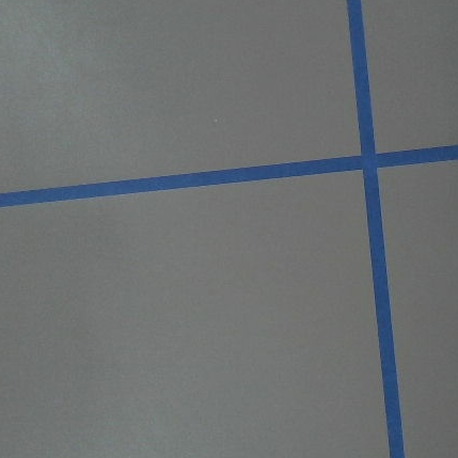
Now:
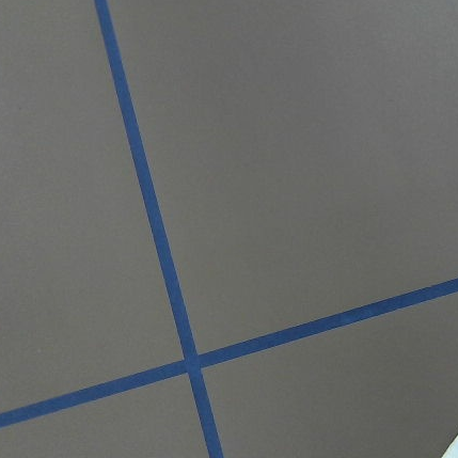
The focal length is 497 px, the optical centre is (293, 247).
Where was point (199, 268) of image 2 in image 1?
[392, 64]
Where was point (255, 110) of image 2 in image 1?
out of view
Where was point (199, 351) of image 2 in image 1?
[377, 151]
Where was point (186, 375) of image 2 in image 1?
[360, 171]
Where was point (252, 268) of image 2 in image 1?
[449, 73]
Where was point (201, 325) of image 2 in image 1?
[384, 123]
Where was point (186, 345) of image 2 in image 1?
[365, 141]
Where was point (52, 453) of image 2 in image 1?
[217, 222]
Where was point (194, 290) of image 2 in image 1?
[383, 87]
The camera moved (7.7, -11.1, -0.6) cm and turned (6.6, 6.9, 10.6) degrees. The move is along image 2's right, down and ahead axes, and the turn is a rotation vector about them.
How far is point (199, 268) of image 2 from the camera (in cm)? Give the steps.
Same point in image 1: (392, 64)
Lens distortion: small
Corrected for the turn = (392, 64) rotated by (-6.6, -6.9, -10.6) degrees = (300, 119)
Shift in y = 119 - 268 = -149 px
Pixels from centre = 119 - 247 = -128 px
Depth = (focal length * move down - pixels from centre * move ahead) / shift = (497 * (-11.1) - (-128) * (-0.6)) / (-149) = (-5516.7 - 76.8) / (-149) = -5593.5 / (-149) = 37.5 cm
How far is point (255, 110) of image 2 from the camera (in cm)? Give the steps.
Same point in image 1: out of view, so can't triangulate
Depth by eye ~ 39.3 cm
